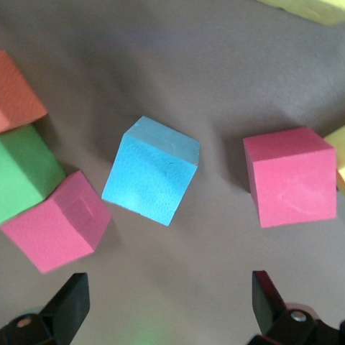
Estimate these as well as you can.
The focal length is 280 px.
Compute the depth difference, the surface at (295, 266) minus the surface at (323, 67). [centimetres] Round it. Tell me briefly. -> 8 centimeters behind.
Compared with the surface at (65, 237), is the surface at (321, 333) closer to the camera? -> Yes
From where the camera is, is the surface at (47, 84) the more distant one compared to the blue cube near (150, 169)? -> Yes
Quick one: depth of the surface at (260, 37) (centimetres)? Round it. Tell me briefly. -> 22 centimeters, roughly.
